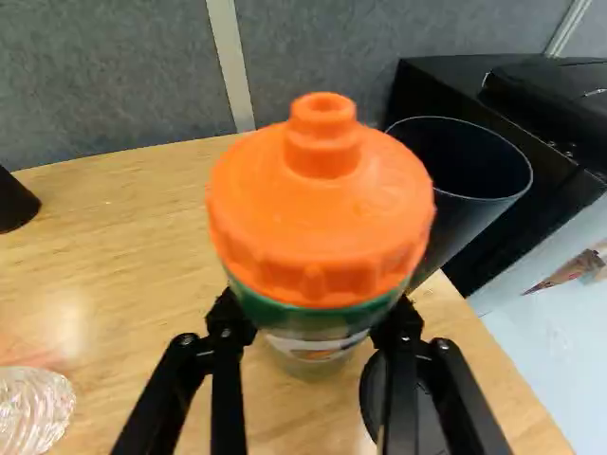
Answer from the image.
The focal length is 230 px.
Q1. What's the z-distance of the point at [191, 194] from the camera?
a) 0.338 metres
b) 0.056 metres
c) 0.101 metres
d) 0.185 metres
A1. a

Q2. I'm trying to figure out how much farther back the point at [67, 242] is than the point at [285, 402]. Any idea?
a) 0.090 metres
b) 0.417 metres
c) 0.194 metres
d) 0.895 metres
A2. a

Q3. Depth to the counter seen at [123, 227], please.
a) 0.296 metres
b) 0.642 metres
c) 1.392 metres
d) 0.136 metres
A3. a

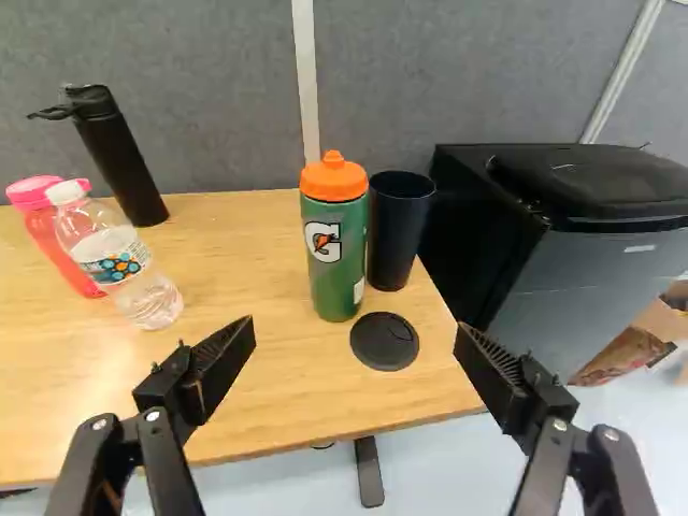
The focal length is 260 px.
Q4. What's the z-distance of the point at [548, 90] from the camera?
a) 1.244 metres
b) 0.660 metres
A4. b

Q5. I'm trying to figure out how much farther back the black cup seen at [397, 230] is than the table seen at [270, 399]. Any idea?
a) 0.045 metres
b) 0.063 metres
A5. a

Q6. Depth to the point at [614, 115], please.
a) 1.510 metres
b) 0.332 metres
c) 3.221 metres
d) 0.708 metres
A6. d

